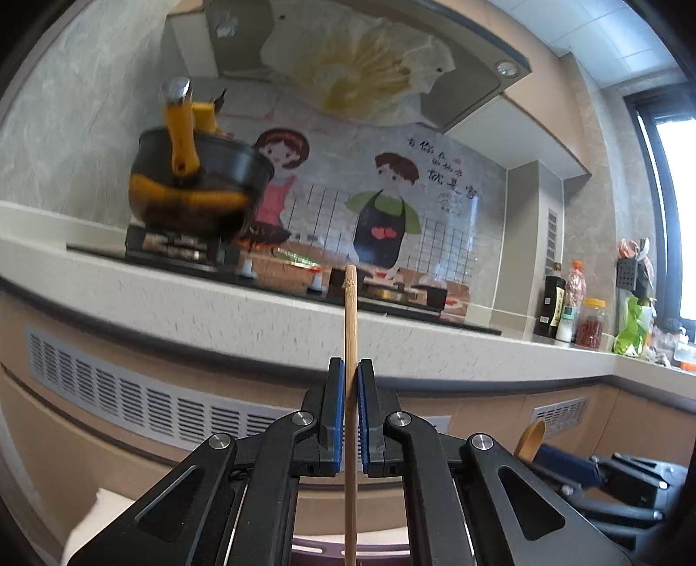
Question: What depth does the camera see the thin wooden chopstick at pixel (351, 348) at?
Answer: around 12.7cm

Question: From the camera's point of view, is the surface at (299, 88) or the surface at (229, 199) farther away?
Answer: the surface at (299, 88)

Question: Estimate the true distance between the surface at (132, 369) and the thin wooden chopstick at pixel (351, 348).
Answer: around 23.9cm

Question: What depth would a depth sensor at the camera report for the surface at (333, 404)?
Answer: around 8.6cm

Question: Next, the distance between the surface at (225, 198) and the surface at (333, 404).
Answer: around 41.1cm

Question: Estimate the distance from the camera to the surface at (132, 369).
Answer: around 19.9cm

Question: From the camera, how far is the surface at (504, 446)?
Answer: around 33.1cm

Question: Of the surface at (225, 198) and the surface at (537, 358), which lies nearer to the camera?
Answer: the surface at (537, 358)

